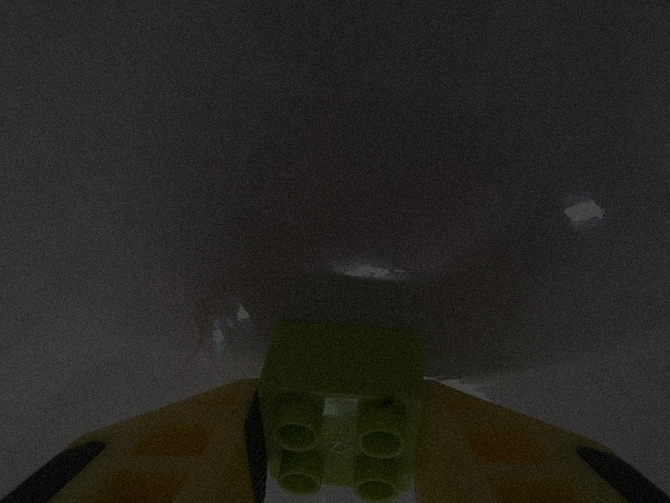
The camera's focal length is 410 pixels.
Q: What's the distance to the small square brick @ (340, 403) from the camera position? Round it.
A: about 0.08 m
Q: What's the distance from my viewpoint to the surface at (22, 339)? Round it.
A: about 0.11 m
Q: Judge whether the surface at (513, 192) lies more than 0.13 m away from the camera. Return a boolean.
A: false
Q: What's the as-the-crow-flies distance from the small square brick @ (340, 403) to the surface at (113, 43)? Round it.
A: about 0.07 m
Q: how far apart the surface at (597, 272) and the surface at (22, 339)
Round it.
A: about 0.14 m
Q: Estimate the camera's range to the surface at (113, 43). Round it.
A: about 0.07 m
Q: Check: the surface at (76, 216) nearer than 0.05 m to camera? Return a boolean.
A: false
